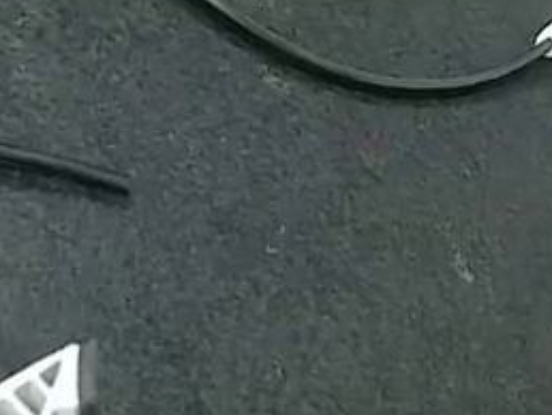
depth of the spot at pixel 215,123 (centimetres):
23.0
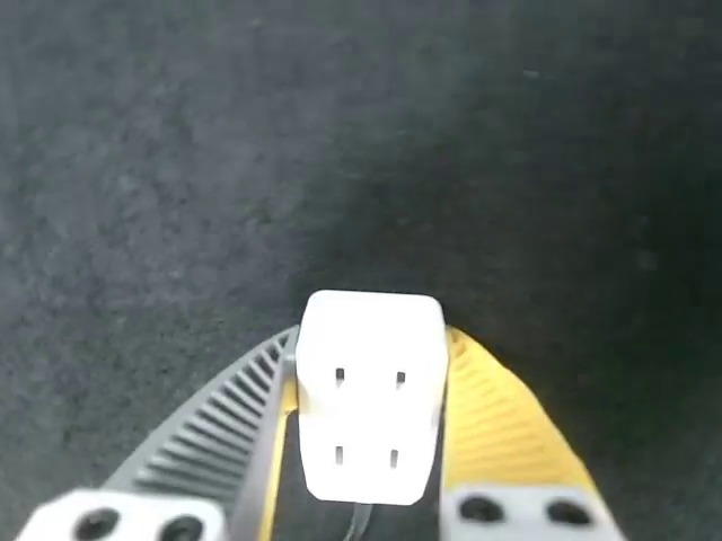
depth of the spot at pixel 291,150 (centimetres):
9.4
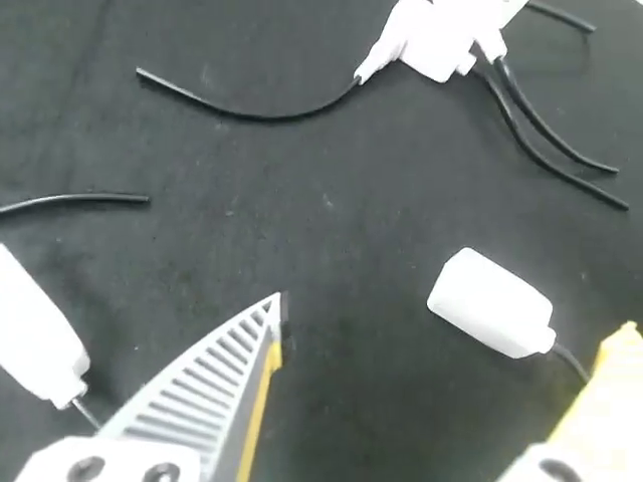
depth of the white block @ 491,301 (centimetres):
19.9
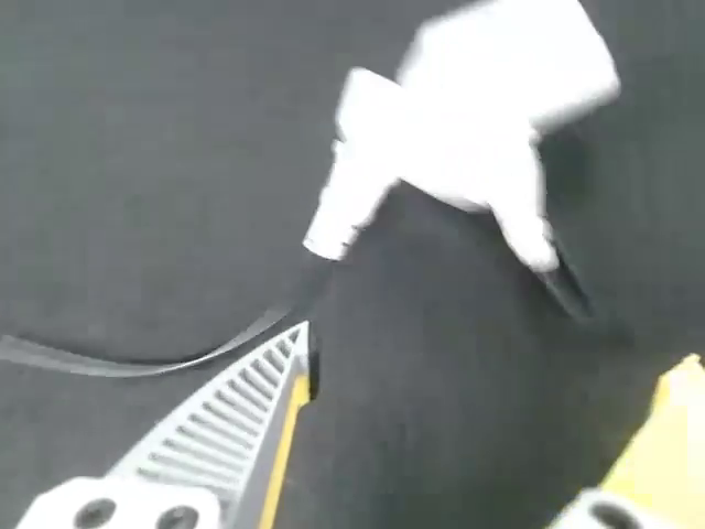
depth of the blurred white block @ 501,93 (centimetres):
13.6
